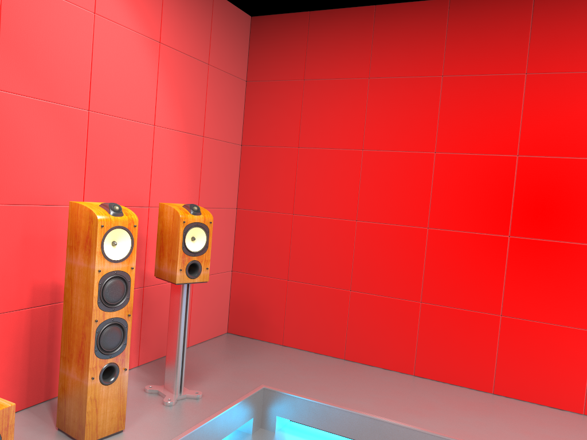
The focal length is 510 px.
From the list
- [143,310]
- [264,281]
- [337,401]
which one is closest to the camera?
[337,401]

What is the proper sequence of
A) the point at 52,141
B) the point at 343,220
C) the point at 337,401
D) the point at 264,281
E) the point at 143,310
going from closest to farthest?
1. the point at 52,141
2. the point at 337,401
3. the point at 143,310
4. the point at 343,220
5. the point at 264,281

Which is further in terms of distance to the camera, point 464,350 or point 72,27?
point 464,350

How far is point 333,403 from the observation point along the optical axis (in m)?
2.86

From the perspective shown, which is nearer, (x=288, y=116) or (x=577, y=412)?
(x=577, y=412)

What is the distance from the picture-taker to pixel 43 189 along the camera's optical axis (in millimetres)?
2459

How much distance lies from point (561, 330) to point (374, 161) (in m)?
1.57

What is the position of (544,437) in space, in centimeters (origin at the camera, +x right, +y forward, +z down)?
(130, 264, 113)

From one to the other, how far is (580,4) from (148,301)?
10.3ft

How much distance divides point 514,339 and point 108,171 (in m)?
2.62

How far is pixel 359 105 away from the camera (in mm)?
3570

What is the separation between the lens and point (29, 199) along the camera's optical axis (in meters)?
2.40

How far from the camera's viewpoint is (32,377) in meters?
2.51

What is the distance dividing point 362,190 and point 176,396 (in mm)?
1807

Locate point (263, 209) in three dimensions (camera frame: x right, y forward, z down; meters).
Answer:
(-0.23, 3.92, -0.08)

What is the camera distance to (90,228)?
2161 millimetres

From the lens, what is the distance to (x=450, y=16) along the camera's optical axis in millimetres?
3291

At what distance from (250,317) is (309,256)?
2.32ft

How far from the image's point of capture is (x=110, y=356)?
7.34 feet

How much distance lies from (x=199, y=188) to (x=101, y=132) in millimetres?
941

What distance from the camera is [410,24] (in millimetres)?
3405

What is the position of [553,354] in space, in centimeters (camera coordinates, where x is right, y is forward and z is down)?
(156, 305, 81)

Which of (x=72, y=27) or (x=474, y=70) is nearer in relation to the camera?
(x=72, y=27)
